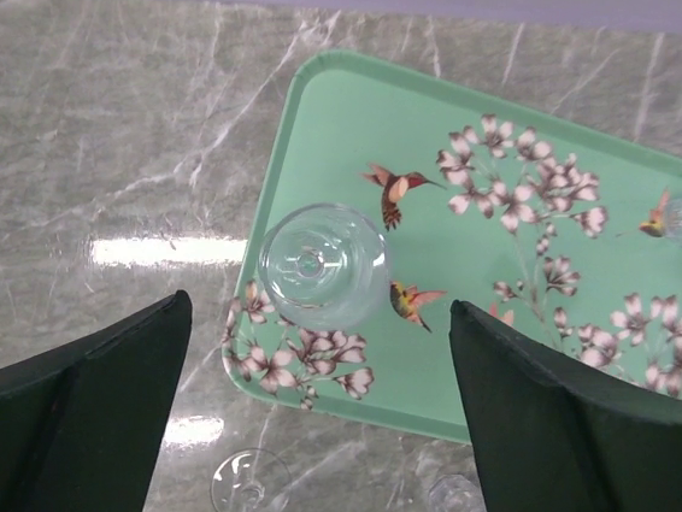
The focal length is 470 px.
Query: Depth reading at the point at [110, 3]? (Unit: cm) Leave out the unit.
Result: 39.4
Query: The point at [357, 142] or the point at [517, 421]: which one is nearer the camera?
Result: point at [517, 421]
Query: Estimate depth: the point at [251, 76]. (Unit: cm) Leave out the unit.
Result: 41.1
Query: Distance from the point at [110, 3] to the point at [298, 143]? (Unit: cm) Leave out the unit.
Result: 19.8
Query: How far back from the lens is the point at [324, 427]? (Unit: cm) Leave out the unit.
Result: 42.0
